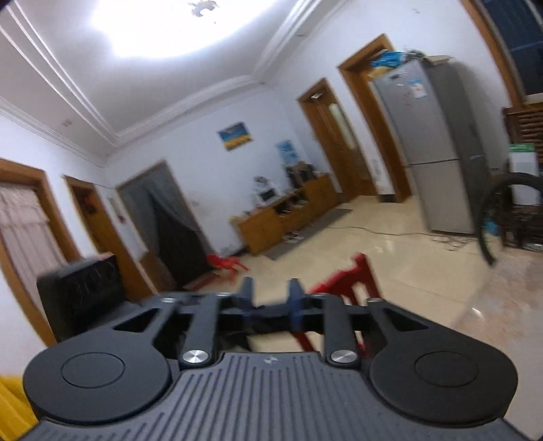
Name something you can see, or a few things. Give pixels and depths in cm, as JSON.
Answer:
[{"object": "red chair", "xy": [352, 274], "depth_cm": 81.8}]

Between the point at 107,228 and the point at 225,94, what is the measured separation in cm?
269.7

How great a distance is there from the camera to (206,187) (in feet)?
12.402

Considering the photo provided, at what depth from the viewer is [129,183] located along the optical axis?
339.7cm

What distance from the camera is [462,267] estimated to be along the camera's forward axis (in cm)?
139.4

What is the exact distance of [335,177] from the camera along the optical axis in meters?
3.997

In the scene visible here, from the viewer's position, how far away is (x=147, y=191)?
348.5cm

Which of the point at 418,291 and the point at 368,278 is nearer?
the point at 368,278

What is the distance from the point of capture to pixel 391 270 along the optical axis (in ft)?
6.174

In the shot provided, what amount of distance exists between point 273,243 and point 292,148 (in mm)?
1632

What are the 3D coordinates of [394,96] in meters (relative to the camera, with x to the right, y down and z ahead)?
(0.953, -0.964, 1.639)

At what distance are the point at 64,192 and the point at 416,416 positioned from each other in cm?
272.5

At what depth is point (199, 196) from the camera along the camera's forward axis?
3.754 meters

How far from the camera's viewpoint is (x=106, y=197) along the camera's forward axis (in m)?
3.012

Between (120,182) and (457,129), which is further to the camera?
(120,182)

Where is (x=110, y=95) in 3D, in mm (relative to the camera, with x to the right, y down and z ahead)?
(-1819, -1417, 2175)

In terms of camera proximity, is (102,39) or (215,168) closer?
(102,39)

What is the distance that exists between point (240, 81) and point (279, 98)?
82.1cm
